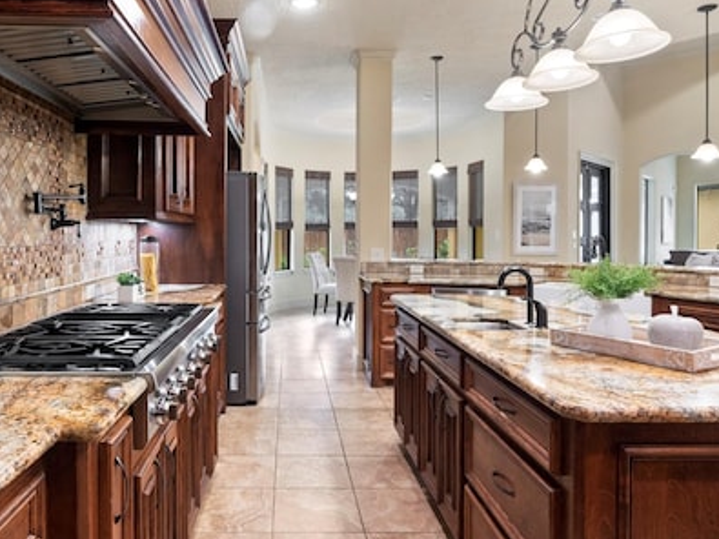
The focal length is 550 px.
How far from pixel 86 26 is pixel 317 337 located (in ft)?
19.5

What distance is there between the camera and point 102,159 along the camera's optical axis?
2.64 metres

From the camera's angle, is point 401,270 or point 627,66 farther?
point 627,66

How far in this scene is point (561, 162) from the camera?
653 cm

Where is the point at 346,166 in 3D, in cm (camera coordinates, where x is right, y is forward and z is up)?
(-26, 976, 185)

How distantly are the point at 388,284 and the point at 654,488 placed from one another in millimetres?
3587

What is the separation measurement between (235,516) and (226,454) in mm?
706

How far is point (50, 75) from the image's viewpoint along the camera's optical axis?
1.81 meters

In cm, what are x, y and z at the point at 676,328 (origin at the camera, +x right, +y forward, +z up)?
(90, 174, -16)

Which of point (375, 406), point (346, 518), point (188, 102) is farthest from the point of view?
point (375, 406)

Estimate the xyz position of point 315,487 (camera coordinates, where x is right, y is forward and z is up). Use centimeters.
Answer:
(-24, 289, -110)

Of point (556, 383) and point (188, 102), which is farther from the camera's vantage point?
point (188, 102)

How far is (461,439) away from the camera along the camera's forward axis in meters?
2.15

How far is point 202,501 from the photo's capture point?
2.59m

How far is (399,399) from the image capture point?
332cm

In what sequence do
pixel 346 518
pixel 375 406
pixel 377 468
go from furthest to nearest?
1. pixel 375 406
2. pixel 377 468
3. pixel 346 518

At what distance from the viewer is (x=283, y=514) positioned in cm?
259

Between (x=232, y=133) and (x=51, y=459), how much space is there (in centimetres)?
339

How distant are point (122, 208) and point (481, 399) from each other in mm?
1908

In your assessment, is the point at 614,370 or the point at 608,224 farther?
the point at 608,224

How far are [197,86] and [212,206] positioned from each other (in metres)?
1.61

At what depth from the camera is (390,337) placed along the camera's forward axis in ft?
15.8

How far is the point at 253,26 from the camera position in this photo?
439 cm
